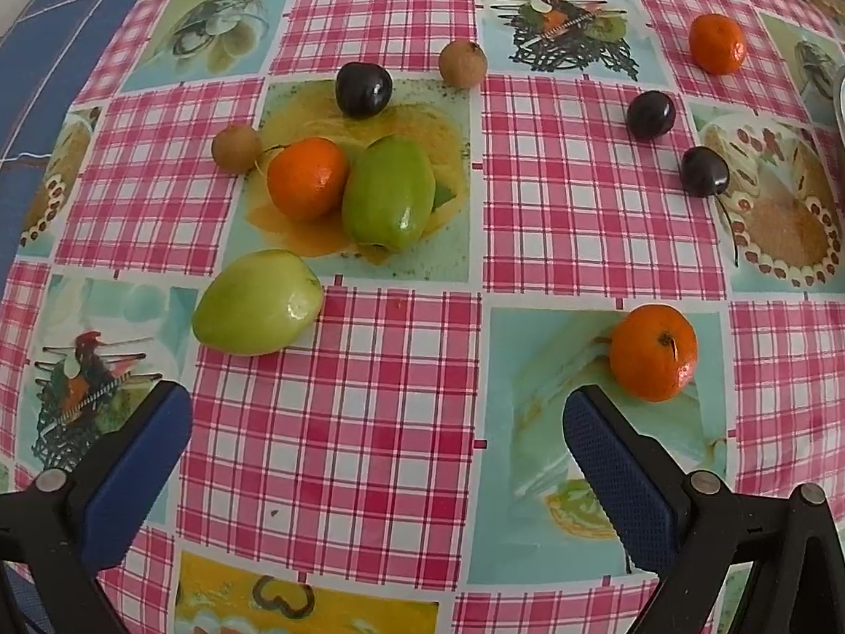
To find the orange @ (655, 344) in a copy of this photo rotated 180 degrees, should you look on the left or right?
Answer:
left
From the camera's spot, on which side of the green mango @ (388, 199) should I tell someone to look for the orange @ (655, 344), left or right?
Answer:
right
